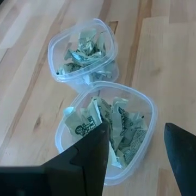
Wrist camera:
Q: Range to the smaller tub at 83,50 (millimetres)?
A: approximately 222 millimetres
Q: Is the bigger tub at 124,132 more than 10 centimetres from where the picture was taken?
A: yes
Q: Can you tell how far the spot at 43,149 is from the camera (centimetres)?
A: approximately 23.8 centimetres
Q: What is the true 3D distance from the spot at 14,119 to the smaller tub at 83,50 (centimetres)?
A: approximately 15.3 centimetres
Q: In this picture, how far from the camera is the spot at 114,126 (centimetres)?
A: approximately 16.4 centimetres
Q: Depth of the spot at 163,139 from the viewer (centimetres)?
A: approximately 18.5 centimetres
